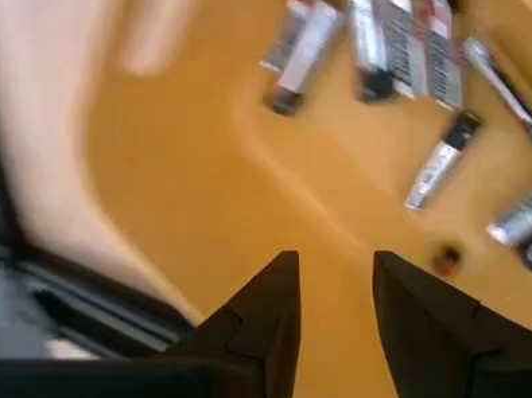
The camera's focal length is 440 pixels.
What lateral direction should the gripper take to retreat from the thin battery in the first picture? left
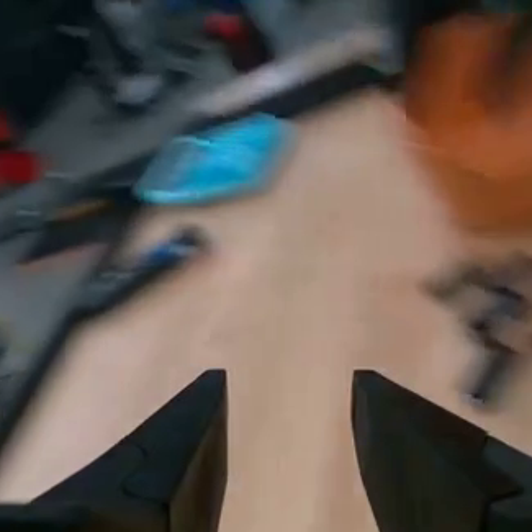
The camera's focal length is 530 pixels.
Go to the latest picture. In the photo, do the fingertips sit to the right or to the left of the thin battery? right
